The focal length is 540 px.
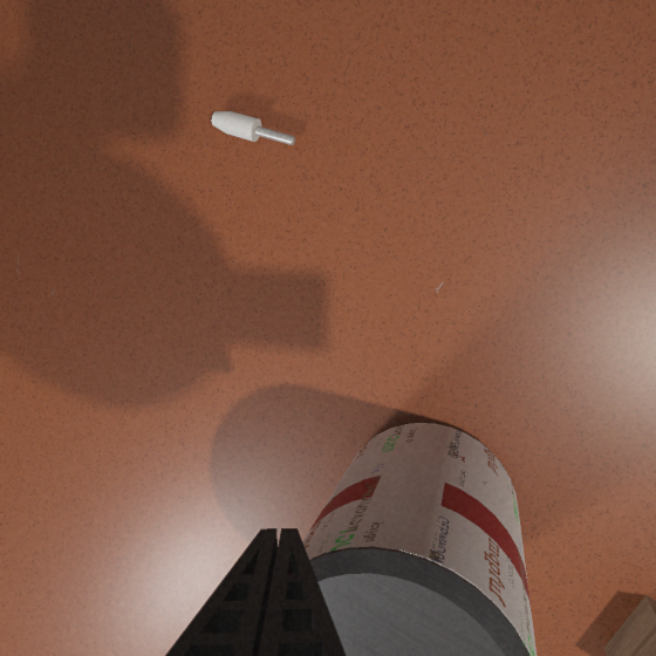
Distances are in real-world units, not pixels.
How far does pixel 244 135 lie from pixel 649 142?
0.513 feet

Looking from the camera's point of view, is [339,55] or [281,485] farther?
[281,485]

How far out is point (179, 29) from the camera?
0.786 feet

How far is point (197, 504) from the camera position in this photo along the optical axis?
0.272 meters

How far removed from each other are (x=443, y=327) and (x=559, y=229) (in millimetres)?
58

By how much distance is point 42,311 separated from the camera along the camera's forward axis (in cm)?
28.2

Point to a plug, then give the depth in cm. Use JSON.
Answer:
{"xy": [247, 128], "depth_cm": 22.8}

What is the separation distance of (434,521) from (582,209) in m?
0.132

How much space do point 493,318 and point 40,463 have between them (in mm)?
249

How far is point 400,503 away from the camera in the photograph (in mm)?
157

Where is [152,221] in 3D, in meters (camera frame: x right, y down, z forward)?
(-0.083, -0.050, 0.257)

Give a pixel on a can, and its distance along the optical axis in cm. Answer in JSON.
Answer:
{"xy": [424, 549], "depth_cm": 13.4}

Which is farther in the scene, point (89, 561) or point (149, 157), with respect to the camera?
point (89, 561)

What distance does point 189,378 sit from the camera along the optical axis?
0.864ft

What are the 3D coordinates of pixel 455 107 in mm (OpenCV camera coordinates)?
(50, -87, 213)

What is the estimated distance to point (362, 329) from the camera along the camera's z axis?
0.774ft

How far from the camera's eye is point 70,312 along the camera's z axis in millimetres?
277

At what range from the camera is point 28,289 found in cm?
28.2

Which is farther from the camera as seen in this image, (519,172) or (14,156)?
(14,156)
